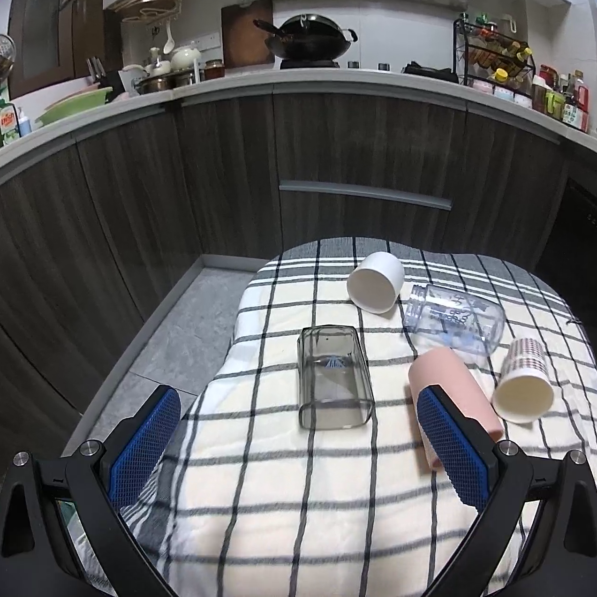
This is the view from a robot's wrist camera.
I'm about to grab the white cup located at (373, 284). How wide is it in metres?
0.064 m
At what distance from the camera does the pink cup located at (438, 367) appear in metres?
0.244 m
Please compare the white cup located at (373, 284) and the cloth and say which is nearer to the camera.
The cloth
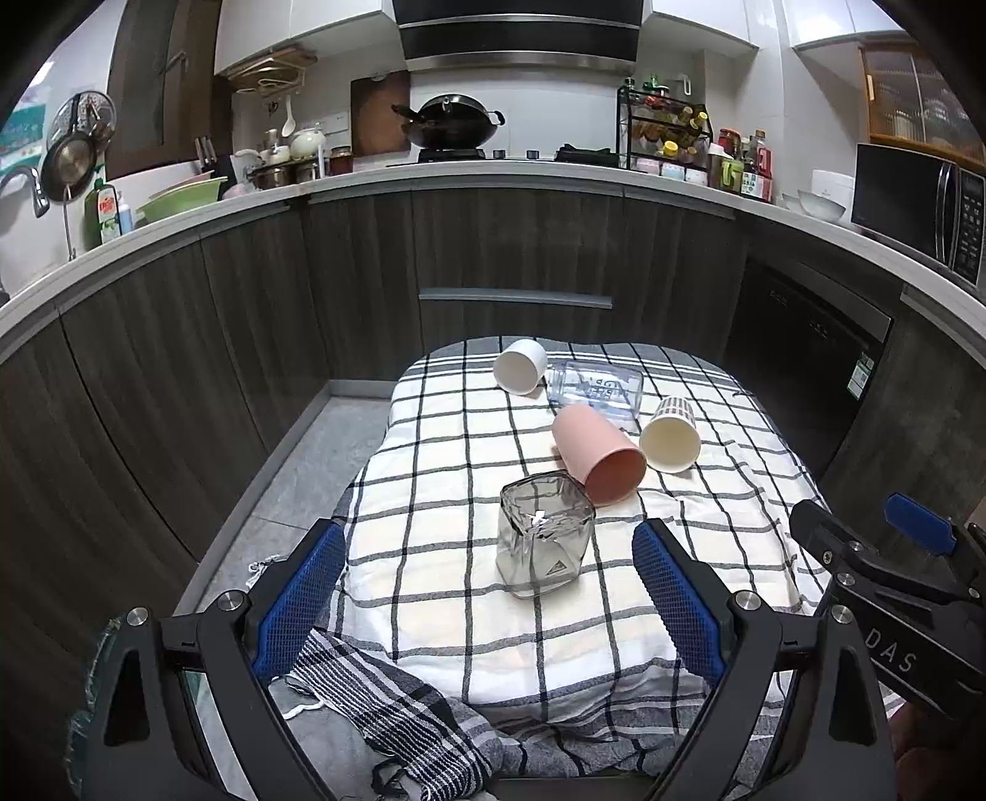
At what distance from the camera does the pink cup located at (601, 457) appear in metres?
0.335 m
